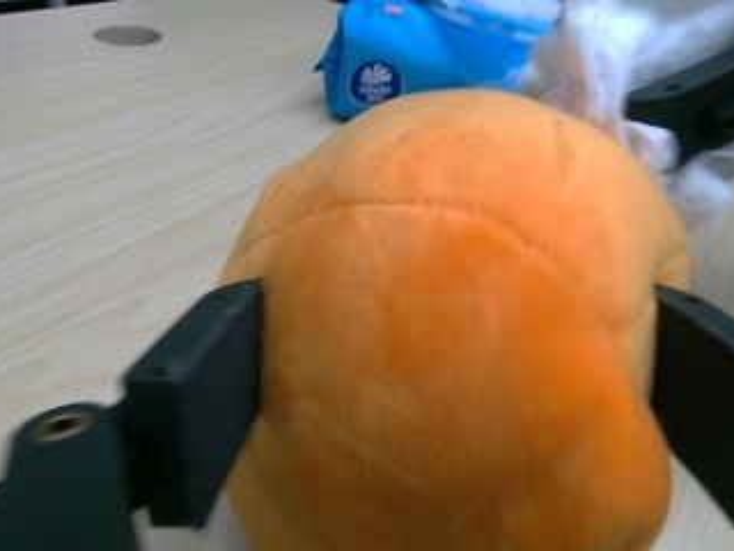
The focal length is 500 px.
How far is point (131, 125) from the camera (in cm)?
29.6
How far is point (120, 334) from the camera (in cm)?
18.2
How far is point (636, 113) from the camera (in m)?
0.119
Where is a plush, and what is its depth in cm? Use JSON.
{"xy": [459, 246], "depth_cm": 7.5}
